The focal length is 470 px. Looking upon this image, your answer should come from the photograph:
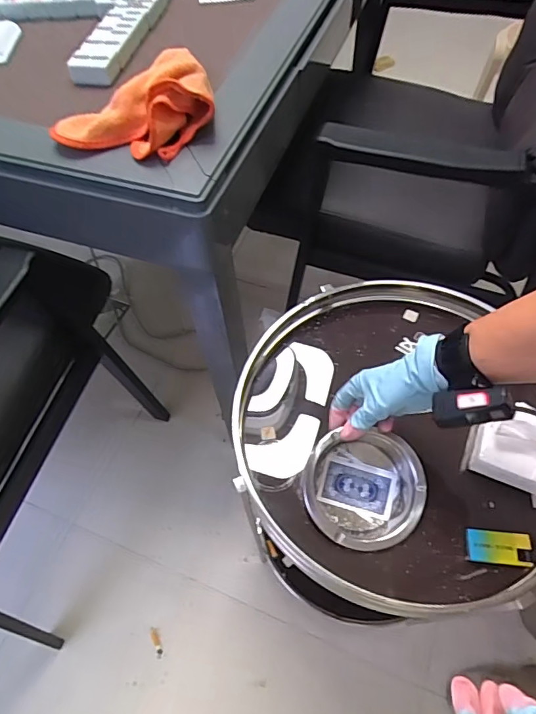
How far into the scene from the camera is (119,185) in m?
0.514

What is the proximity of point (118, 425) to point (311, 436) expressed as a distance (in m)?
1.205

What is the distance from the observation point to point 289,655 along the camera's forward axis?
93.0 centimetres

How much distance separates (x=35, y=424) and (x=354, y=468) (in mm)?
524

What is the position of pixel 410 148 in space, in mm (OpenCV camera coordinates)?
(202, -296, 666)

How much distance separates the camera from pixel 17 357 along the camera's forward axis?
71.9cm

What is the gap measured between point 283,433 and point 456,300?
1539mm

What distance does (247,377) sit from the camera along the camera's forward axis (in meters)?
0.670

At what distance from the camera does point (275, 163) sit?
742 mm

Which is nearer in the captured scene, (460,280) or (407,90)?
(460,280)

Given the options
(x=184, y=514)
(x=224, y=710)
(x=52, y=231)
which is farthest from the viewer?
(x=184, y=514)

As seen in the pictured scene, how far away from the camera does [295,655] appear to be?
93.1 centimetres

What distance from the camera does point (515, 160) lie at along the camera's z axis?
65.6 cm

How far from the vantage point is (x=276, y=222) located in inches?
36.36

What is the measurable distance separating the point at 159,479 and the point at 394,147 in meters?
0.883

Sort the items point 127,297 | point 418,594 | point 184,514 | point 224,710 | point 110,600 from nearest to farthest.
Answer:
point 418,594
point 224,710
point 110,600
point 184,514
point 127,297

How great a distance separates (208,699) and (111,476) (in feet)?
1.687

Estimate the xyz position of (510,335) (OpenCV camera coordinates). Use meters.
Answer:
(0.208, -0.018, 0.402)

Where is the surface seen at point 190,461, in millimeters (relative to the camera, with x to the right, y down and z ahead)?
(-190, 256, 1155)

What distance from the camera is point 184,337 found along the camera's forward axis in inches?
51.14

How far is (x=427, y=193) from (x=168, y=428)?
79.8cm

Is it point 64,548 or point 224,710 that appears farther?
point 64,548

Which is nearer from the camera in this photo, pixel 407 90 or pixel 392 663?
pixel 392 663
